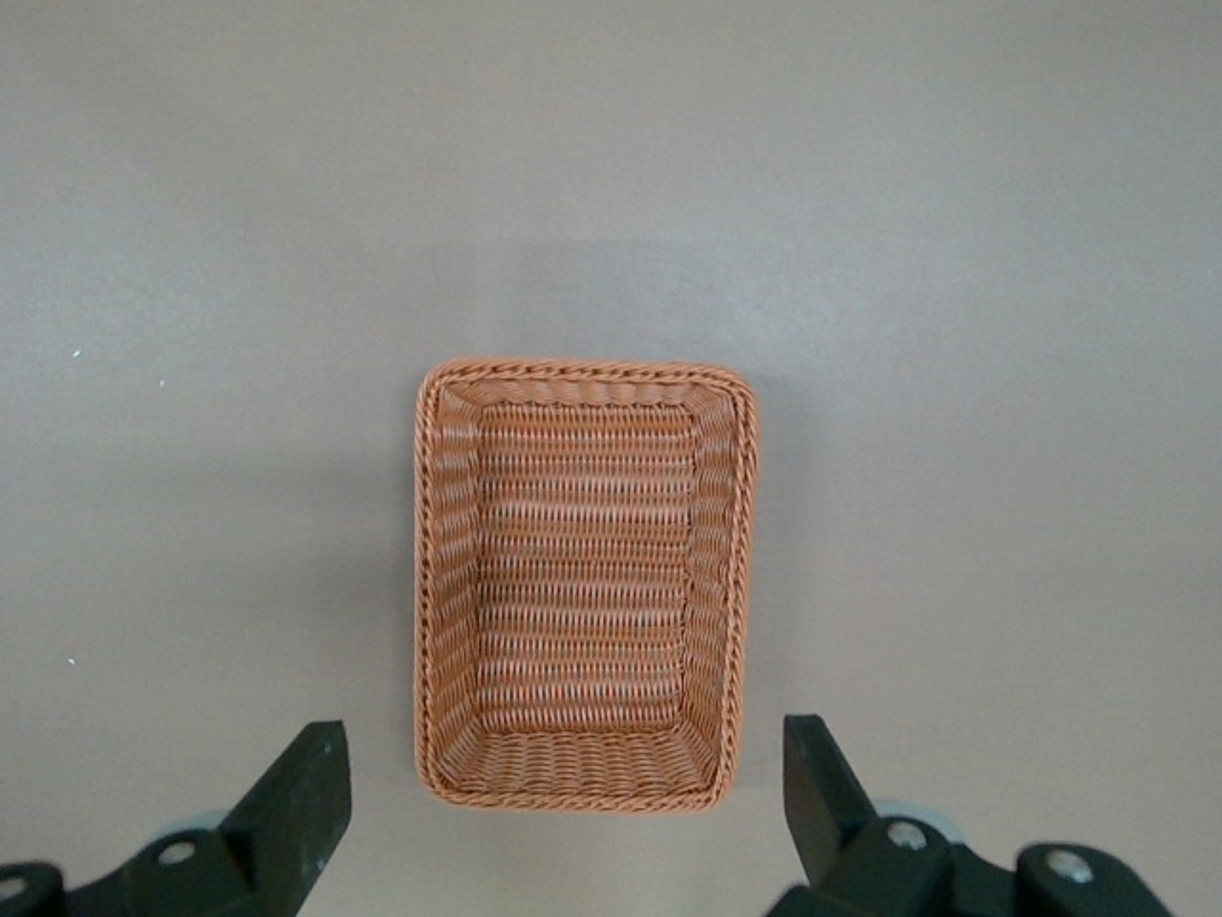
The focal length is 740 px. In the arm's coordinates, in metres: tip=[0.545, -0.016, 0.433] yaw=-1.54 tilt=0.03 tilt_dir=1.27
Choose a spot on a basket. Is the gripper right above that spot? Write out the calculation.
Basket: pixel (587, 488)
Going straight down, the gripper lands at: (610, 479)
Gap right in the picture: about -0.018 m
Gap up in the picture: about -0.006 m
Picture right, in the arm's axes = (cos(yaw), sin(yaw)) = (cos(-1.54), sin(-1.54)) = (0.031, -1.000)
Picture up, in the arm's axes = (-sin(yaw), cos(yaw)) = (1.000, 0.031)
Move = gap right * picture right + gap up * picture up = -0.018 * (0.031, -1.000) + (-0.006) * (1.000, 0.031) = (-0.007, 0.018) m
Target = tip + move = (0.545, -0.016) + (-0.007, 0.018) = (0.538, 0.002) m
Length of the move = sqrt((-0.007)^2 + 0.018^2) = 0.019 m
Lined up (within 0.02 m)? 0.019 < 0.02, so yes
